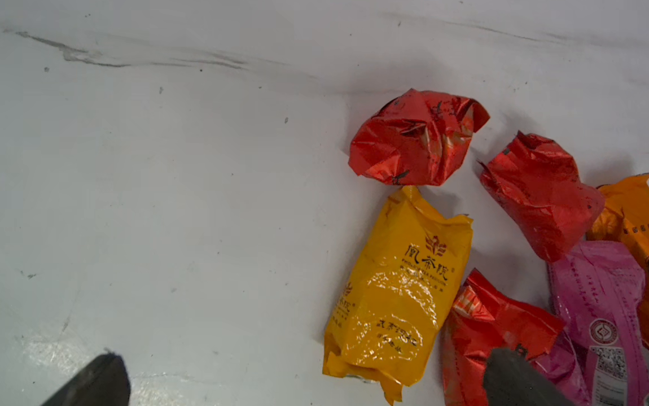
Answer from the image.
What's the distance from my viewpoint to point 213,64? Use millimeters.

204 mm

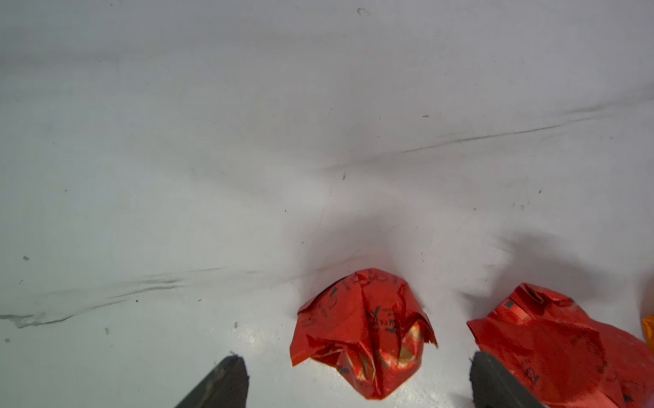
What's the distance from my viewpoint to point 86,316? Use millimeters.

170 mm

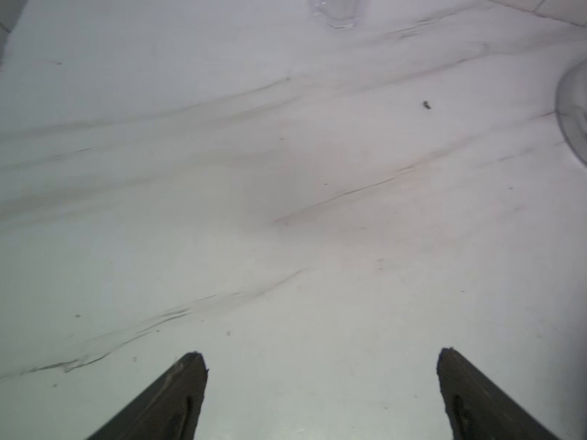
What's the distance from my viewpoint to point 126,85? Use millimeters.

242 mm

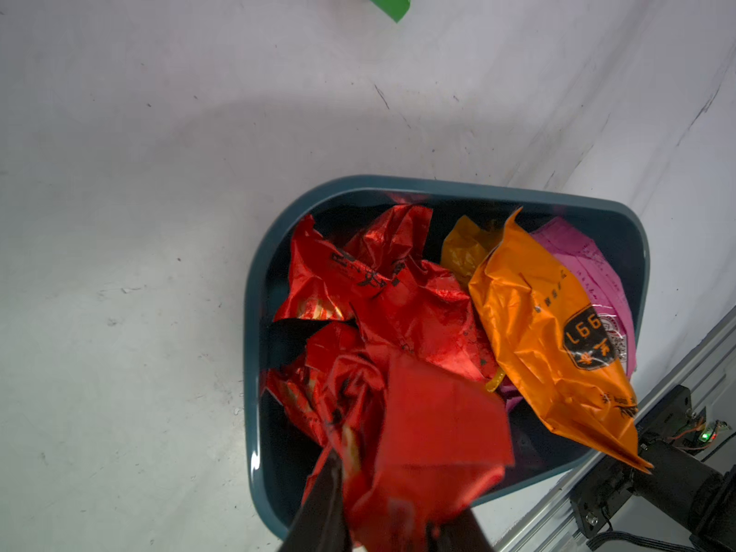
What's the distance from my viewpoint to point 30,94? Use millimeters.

122 mm

